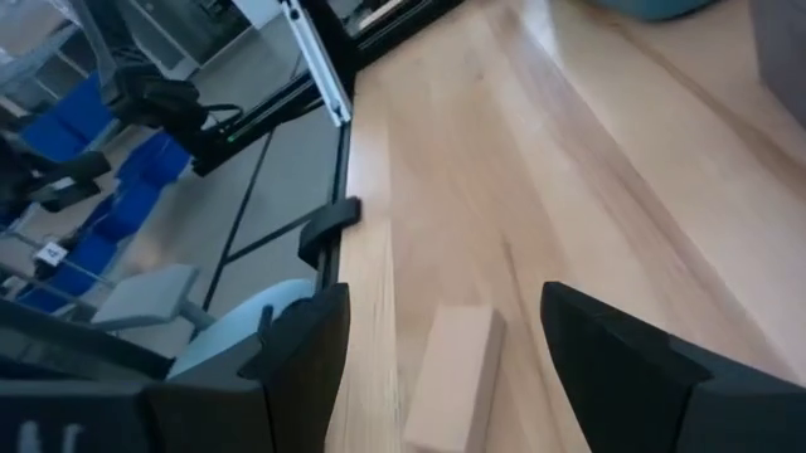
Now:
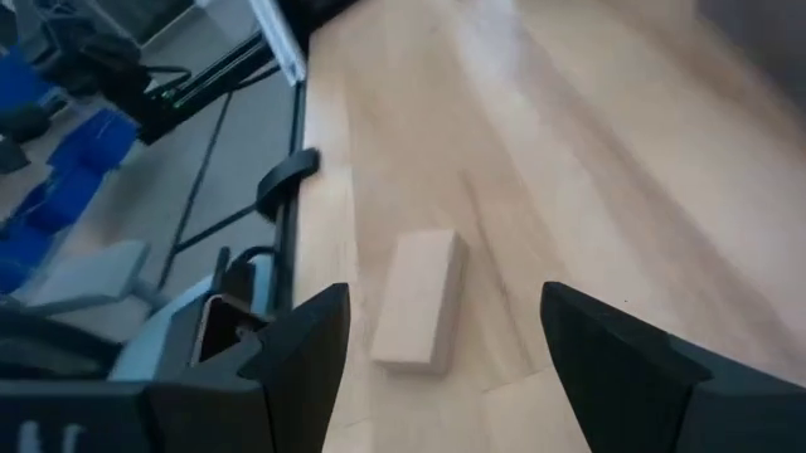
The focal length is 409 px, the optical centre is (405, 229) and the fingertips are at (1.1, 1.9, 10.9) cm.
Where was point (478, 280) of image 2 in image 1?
[515, 359]
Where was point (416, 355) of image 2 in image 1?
[451, 441]
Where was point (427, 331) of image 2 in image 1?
[463, 416]
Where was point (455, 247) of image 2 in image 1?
[493, 324]
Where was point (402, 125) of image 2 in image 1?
[443, 180]
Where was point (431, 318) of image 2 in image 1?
[467, 404]
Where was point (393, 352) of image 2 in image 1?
[429, 438]
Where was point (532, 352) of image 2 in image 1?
[565, 441]
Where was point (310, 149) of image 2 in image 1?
[352, 197]
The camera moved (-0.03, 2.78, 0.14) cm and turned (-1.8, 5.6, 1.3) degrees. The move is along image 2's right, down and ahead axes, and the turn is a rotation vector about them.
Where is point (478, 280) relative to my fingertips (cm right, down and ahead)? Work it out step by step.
In image 1: (515, 359)
Lens distortion: small
Corrected for the turn = (515, 359) rotated by (1.8, -5.6, -1.3) degrees = (475, 340)
Shift in y = 340 − 280 = 60 px
Pixels from centre = 340 − 229 = 111 px
Depth = (focal length × move down − pixels from centre × move ahead) ÷ shift = (409 × 2.78 − 111 × 0.14) ÷ 60 = (1137.02 − 15.54) ÷ 60 = 1121.48 ÷ 60 = 18.7 cm
Right of the camera = (x − centre x) × depth ÷ focal length = (478 − 405) × 18.7 ÷ 409 = 3.3 cm
Down from the camera = (y − centre y) × depth ÷ focal length = (280 − 229) × 18.7 ÷ 409 = 2.3 cm
From the fingertips = (right, down, depth) − fingertips = (3.3, 2.3, 18.7) − (1.1, 1.9, 10.9) = (2.2, 0.4, 7.8) cm
Between the fingers? no
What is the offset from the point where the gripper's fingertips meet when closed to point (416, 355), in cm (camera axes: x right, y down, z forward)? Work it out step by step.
In image 1: (451, 441)
Lens distortion: small
Corrected for the turn = (451, 441) rotated by (1.8, -5.6, -1.3) degrees = (415, 423)
Shift in y = 423 − 355 = 68 px
Pixels from centre = 423 − 229 = 194 px
Depth = (focal length × move down − pixels from centre × move ahead) ÷ shift = (409 × 2.78 − 194 × 0.14) ÷ 68 = (1137.02 − 27.16) ÷ 68 = 1109.86 ÷ 68 = 16.3 cm
Right of the camera = (x − centre x) × depth ÷ focal length = (416 − 405) × 16.3 ÷ 409 = 0.4 cm
Down from the camera = (y − centre y) × depth ÷ focal length = (355 − 229) × 16.3 ÷ 409 = 5.0 cm
From the fingertips = (right, down, depth) − fingertips = (0.4, 5.0, 16.3) − (1.1, 1.9, 10.9) = (-0.7, 3.1, 5.4) cm
Between the fingers? no
